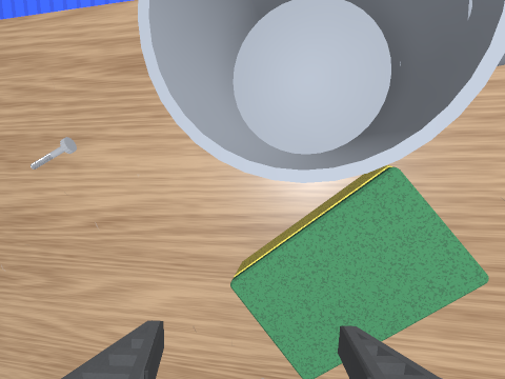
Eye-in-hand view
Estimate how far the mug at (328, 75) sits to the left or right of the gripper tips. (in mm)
right 39
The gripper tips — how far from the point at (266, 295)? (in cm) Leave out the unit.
3.2
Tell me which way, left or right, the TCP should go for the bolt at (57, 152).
left
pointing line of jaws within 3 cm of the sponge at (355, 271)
No
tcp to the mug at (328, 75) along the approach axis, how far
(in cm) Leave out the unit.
5.8
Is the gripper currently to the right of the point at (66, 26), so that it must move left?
Yes
